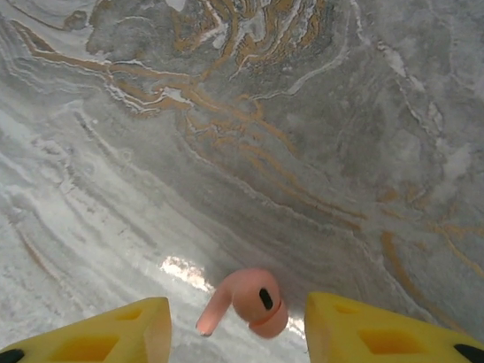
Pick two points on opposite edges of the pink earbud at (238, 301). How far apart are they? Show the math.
Physical size ≈ 2.4 cm
Edges: (210, 300), (285, 304)
Size in the image = √((285 − 210)² + (304 − 300)²) = 75 px
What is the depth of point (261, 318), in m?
0.100
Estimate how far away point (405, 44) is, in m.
0.093
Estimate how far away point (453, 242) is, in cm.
9.5
